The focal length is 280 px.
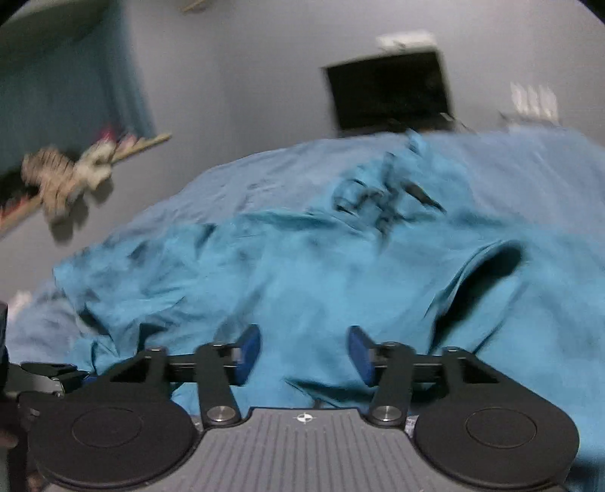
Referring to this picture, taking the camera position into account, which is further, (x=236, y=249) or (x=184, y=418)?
(x=236, y=249)

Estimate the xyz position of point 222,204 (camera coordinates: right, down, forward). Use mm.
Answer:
(-210, -133, 695)

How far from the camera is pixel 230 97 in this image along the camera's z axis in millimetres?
2197

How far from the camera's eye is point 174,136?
188.7 cm

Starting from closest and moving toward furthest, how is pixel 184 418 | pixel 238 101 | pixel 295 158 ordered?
pixel 184 418
pixel 295 158
pixel 238 101

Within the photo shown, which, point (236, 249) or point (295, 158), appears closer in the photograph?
point (236, 249)

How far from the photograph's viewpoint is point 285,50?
68.82 inches

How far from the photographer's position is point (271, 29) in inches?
66.10

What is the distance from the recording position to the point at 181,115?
1.906m

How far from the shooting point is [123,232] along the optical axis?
2.346 feet

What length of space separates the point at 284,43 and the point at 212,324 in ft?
7.324

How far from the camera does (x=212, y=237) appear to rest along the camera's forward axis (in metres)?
0.467

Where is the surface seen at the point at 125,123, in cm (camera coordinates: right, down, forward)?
(-139.9, -104.3, 169.5)

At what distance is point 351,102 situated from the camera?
1659 mm

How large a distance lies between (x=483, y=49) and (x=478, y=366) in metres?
2.028

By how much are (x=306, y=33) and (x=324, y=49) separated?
8.15 inches

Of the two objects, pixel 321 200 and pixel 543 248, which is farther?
pixel 321 200

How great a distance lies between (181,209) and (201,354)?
77.2cm

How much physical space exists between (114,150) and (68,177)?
40.3 centimetres

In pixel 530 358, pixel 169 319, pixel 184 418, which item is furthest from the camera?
pixel 169 319

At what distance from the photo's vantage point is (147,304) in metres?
0.325

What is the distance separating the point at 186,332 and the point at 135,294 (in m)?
0.160

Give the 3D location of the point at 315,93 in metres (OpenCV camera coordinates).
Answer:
(0.091, -1.220, 1.854)
